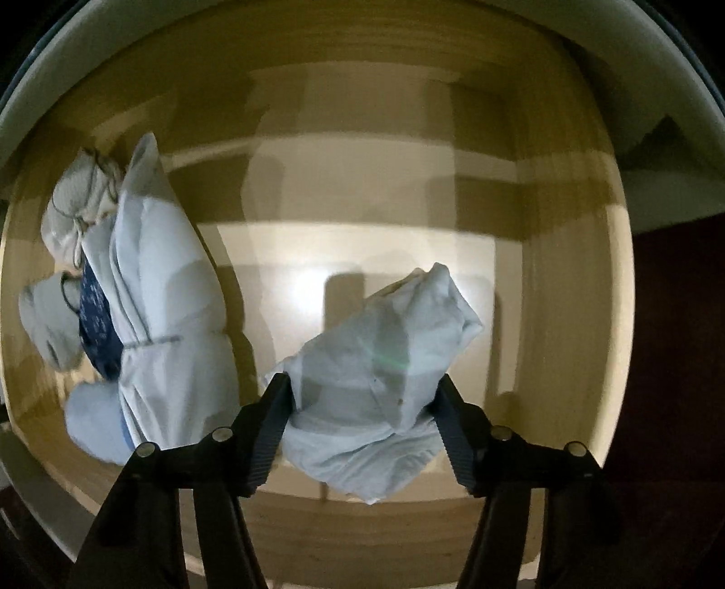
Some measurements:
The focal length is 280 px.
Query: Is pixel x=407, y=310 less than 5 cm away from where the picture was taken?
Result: No
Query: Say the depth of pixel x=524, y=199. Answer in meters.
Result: 0.146 m
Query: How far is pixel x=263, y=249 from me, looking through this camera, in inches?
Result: 5.7 in
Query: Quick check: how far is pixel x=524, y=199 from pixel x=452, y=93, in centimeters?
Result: 8.8 cm
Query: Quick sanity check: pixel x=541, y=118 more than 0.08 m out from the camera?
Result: Yes
